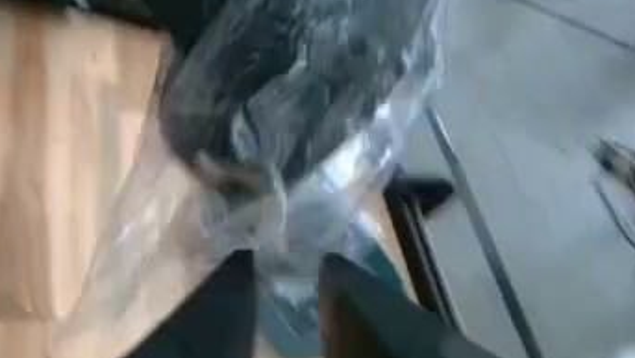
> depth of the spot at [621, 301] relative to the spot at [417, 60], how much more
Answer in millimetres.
2472 millimeters
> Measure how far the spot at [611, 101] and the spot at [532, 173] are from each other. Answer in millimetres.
1405 millimeters
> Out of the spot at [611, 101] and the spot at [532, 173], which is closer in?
the spot at [532, 173]
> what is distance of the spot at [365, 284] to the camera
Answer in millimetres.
93 millimeters
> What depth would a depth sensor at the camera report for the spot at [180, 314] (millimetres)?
77 millimeters
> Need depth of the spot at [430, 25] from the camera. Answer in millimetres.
147 millimeters
